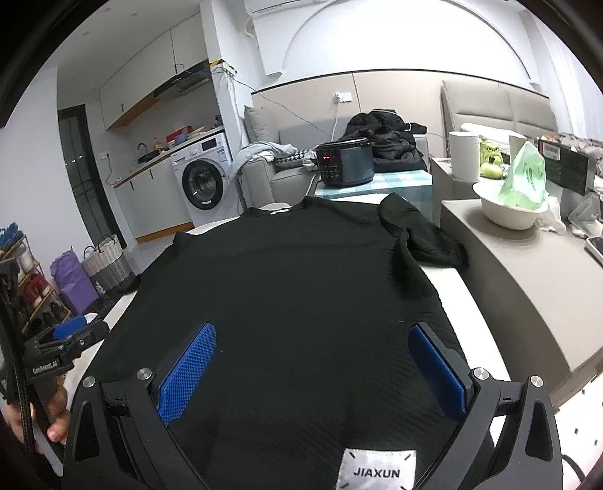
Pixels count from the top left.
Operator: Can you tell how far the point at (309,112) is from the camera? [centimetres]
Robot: 227.9
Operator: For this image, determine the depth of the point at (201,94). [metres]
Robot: 2.155
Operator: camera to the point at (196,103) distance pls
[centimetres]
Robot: 220.9
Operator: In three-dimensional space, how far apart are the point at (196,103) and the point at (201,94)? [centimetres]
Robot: 13.1
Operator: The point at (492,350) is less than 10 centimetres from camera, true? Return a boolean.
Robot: false
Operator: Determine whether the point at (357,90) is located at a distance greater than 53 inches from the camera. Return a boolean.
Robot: true
